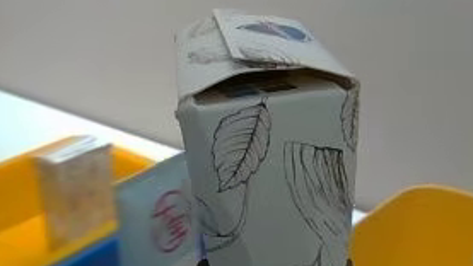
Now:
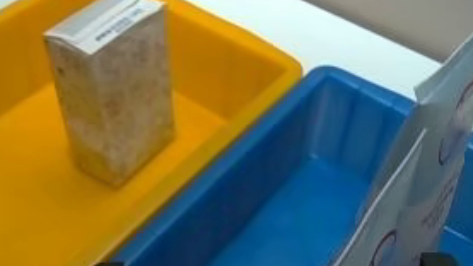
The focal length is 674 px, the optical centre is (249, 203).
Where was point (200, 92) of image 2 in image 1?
hidden
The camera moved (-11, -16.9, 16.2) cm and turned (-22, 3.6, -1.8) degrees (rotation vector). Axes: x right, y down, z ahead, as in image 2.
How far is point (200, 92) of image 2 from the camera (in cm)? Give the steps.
Match in image 1: hidden, so can't triangulate
Depth by eye ≈ 45.6 cm
